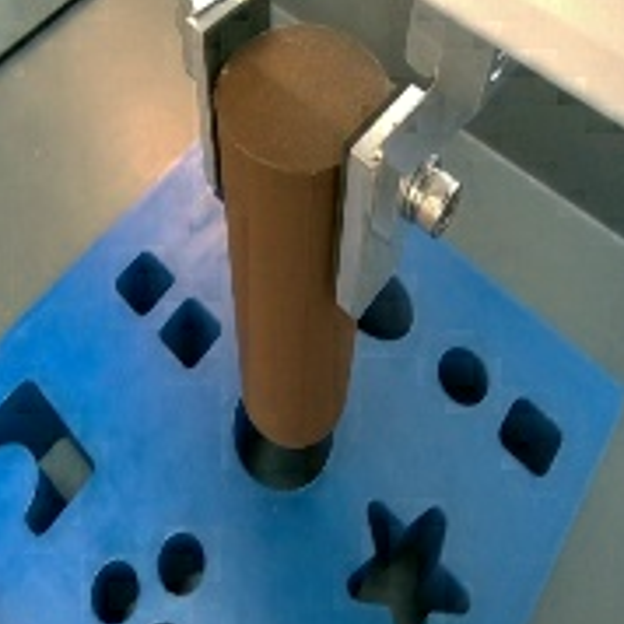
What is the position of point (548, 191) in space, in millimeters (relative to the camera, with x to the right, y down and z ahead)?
(153, -59, 370)

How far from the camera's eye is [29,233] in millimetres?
333

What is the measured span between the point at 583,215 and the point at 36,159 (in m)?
0.36

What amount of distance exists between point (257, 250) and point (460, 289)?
0.16 meters

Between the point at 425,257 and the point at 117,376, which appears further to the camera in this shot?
the point at 425,257

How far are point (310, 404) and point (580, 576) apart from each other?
17.6 cm

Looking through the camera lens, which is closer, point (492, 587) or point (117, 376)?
point (492, 587)

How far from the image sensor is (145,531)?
0.696 ft

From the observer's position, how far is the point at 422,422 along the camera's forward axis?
0.24m

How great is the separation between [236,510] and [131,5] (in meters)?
0.35

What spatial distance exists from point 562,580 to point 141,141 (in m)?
0.32

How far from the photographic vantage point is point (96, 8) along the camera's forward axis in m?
0.43

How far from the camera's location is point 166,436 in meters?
0.23

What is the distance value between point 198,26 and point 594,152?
0.29m

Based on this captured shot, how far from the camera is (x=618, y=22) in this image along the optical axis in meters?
0.07

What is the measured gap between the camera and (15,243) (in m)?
0.33

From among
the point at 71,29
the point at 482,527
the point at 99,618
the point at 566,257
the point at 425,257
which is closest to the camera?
the point at 99,618

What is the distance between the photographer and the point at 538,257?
0.35 m

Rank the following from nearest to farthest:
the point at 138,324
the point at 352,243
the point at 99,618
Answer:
the point at 352,243, the point at 99,618, the point at 138,324

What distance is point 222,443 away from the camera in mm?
230

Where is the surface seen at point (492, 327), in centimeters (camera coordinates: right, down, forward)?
(8.4, 0.6, 26.3)

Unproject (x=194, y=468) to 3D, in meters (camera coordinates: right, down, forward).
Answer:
(-0.049, 0.049, 0.224)
